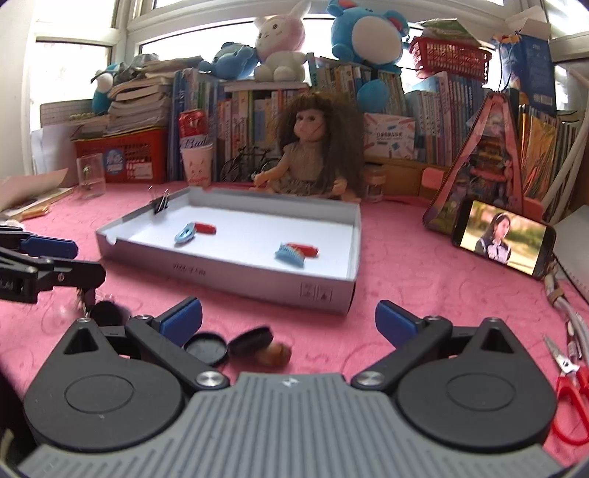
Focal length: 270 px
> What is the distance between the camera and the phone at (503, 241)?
12.2 inches
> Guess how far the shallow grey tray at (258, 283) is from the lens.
9.2 inches
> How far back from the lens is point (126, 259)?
10.6 inches
